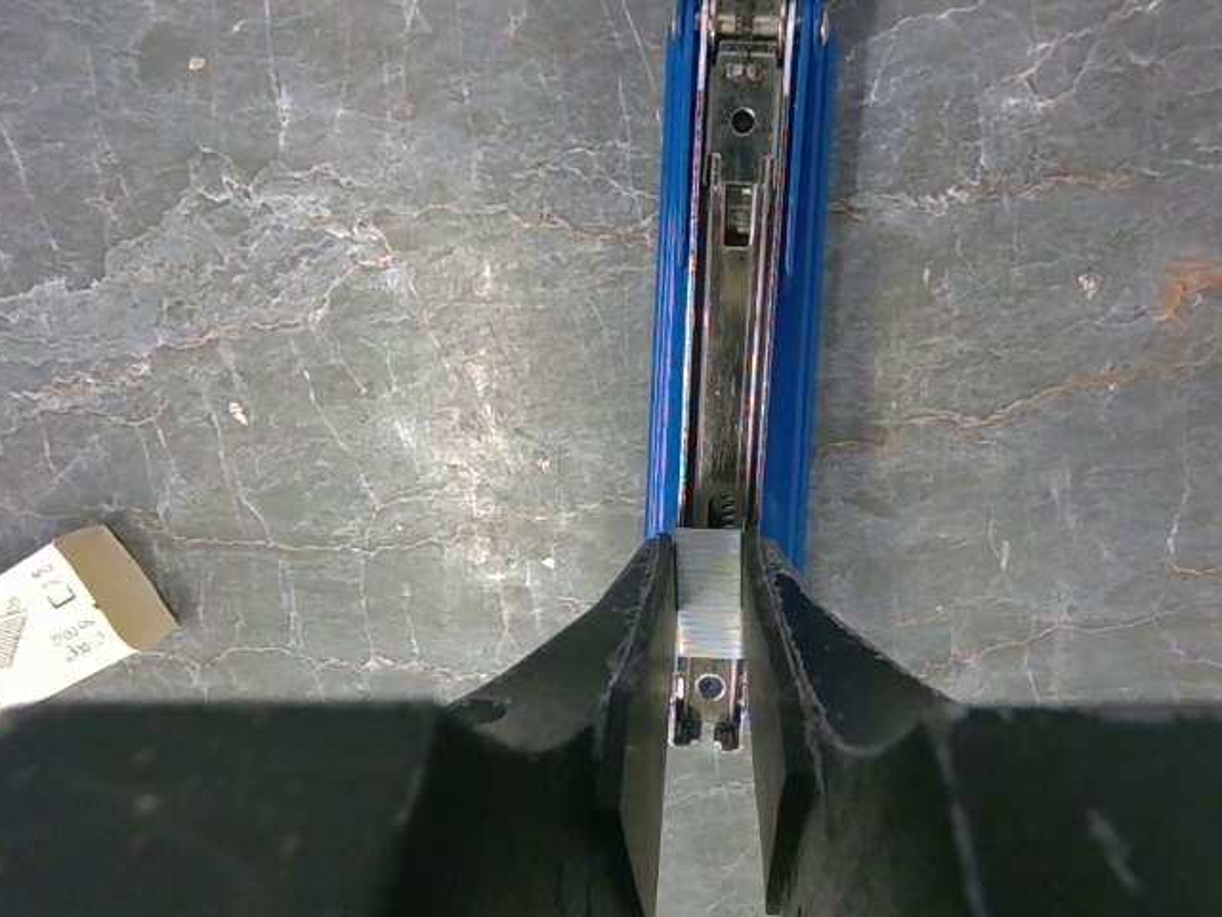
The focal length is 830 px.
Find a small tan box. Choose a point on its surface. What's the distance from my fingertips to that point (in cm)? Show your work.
Where the fingertips would meet: pixel (708, 554), depth ≈ 15.0 cm
Small tan box: pixel (71, 610), depth ≈ 19.1 cm
Forward = object depth - fingertip depth = 19.1 - 15.0 = 4.1 cm
Right of the fingertips ≈ -14.9 cm
Down from the fingertips ≈ 1.8 cm
Total distance = √(forward² + right² + down²) = √(4.1² + (-14.9)² + 1.8²) = 15.6 cm
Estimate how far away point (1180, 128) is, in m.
0.16
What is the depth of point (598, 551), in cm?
19.3
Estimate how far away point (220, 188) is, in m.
0.18
